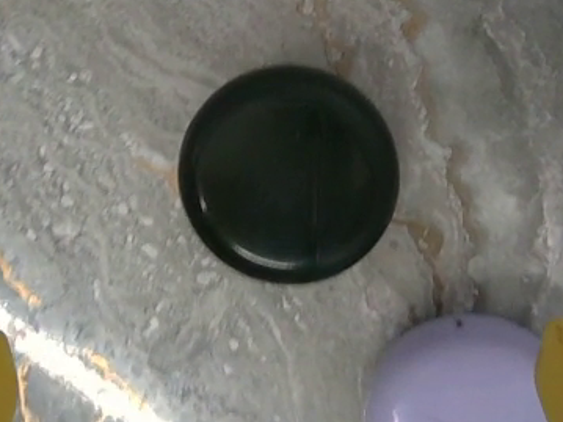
alignment move for the lilac case at column 463, row 411 in centimetres? Roughly is fine. Digits only. Count right and down as positive.

(4, 4)

In the end effector's frame, what displacement reaches the black round charging case at column 289, row 173 in centimetres? Roughly is fine. Digits only. Positive means right and down and forward.

(0, -1, 4)

How much farther forward along the gripper's axis is the lilac case at column 463, row 411 than the fingertips in centimetres? Roughly is fine. Digits only.

2

